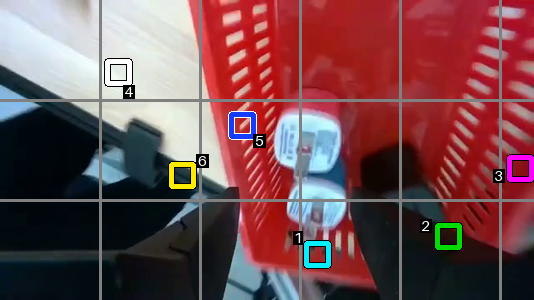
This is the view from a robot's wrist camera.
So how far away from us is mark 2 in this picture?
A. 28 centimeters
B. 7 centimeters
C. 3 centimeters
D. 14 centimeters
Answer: B.
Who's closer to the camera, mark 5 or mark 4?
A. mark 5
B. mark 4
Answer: A.
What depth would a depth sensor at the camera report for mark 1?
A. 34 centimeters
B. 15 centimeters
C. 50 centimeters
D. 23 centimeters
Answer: B.
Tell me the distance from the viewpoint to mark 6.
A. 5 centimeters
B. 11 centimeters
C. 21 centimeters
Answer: C.
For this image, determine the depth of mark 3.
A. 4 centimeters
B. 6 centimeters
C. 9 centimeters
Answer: C.
